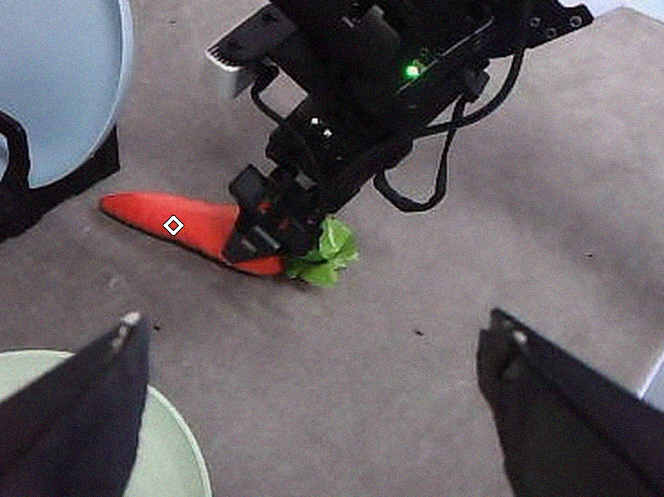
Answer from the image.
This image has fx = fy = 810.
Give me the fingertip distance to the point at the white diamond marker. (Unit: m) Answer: Estimated at 0.420 meters.
